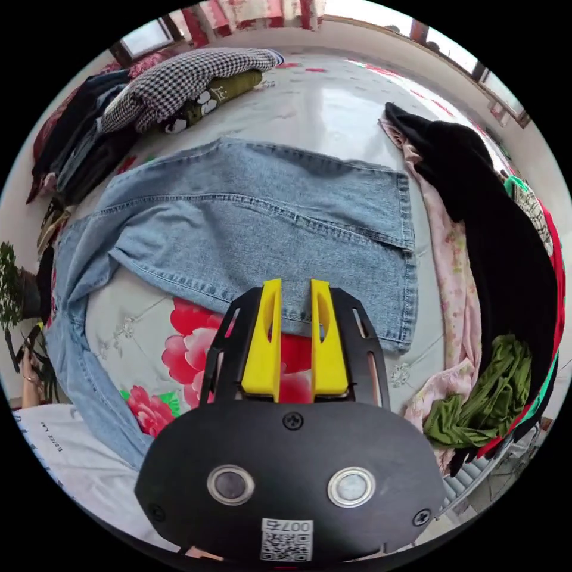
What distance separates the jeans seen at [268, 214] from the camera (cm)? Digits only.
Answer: 17.2
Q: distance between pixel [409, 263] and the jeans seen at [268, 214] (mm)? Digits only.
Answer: 175
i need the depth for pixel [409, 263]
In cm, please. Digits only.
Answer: 16.9
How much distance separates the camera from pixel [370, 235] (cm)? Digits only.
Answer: 17.0
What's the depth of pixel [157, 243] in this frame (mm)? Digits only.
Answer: 178
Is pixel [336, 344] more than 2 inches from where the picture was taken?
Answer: yes
